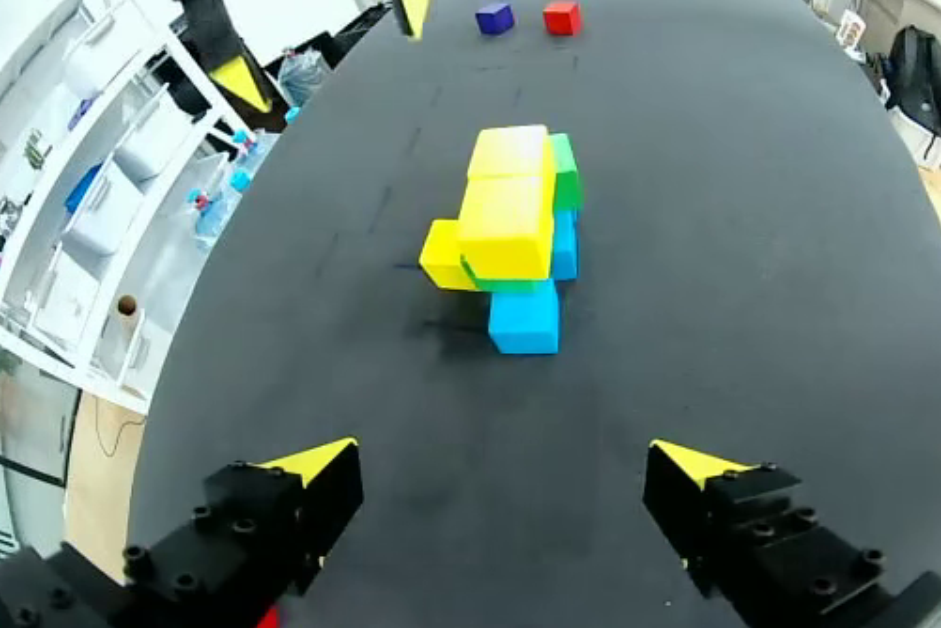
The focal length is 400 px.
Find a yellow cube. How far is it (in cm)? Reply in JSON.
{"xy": [438, 256], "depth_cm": 21.7}
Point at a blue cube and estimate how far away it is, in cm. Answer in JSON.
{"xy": [523, 326], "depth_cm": 18.5}
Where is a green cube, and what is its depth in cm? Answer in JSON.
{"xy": [568, 188], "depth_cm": 19.4}
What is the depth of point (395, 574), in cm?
16.9
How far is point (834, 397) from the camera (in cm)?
15.4
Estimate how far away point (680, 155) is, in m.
0.246
